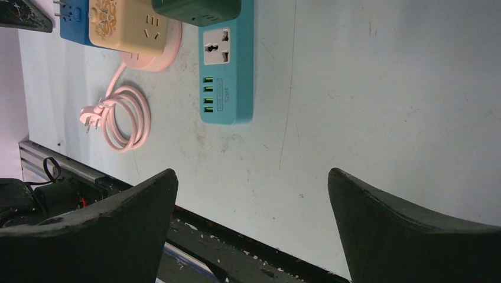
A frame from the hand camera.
Operator: If objects were handed over in order from the top of the image to the bottom, which of the power strip at (225, 38) or the plug at (91, 112) would be handed over last?
Robot: the plug
Operator: Which way, leftward or rightward in the camera's view, must the power strip at (225, 38) be slid to knock into the plug at (91, 112)?
Robot: leftward
Operator: If both were the same real size, which would look smaller in the photo: the plug at (91, 112) or the power strip at (225, 38)?
Robot: the plug
Operator: If this photo were printed as a transparency, would the plug at (91, 112) appear on the right or left when viewed face-down?
Robot: right
